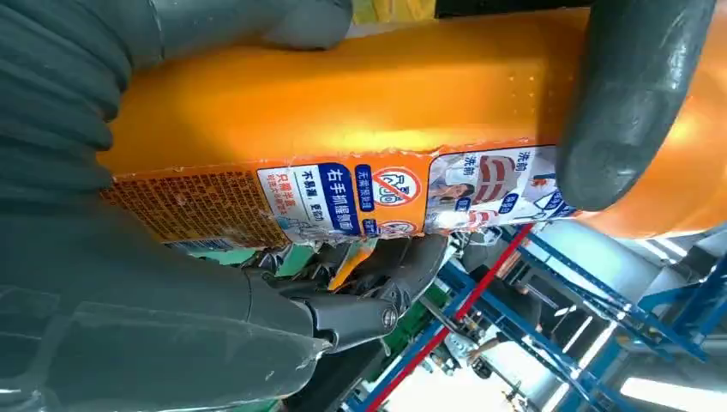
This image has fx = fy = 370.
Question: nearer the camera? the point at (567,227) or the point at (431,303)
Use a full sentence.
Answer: The nearer to the camera, of the point at (567,227) and the point at (431,303), is the point at (431,303).

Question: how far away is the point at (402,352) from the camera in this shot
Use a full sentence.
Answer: In camera coordinates, the point at (402,352) has a depth of 2.55 metres.

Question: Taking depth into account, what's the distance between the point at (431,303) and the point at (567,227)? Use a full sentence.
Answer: The point at (431,303) and the point at (567,227) are 4.12 metres apart.

